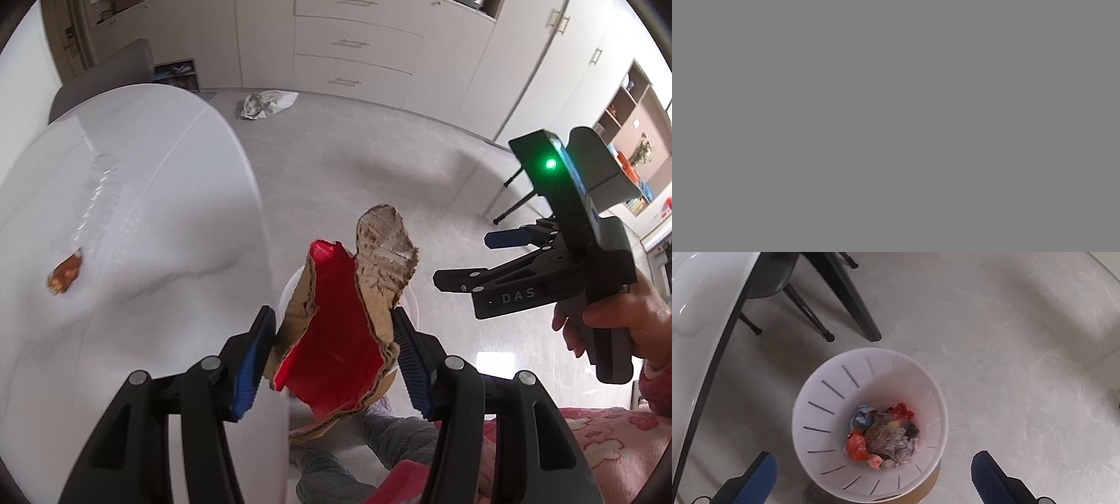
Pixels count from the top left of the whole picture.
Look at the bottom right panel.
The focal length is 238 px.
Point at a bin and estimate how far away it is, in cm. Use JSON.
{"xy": [816, 419], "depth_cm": 44.9}
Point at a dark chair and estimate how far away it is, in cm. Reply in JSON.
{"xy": [782, 266], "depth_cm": 61.5}
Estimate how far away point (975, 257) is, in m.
0.968
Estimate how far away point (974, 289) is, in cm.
93.4
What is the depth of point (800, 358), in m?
1.015
